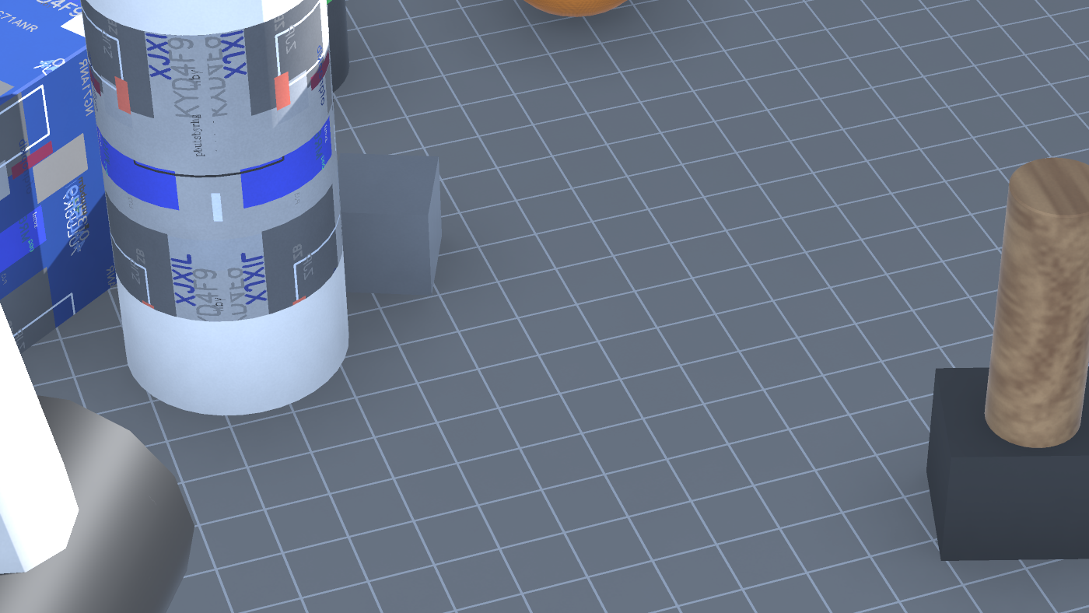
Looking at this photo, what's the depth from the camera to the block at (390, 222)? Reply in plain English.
Maybe 1012 mm.
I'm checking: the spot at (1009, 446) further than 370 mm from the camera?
Yes.
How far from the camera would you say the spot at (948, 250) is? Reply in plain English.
1047 mm from the camera.
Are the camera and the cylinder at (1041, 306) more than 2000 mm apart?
No.
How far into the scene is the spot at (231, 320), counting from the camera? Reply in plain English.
Looks like 956 mm.
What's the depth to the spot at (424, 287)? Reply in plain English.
About 1028 mm.
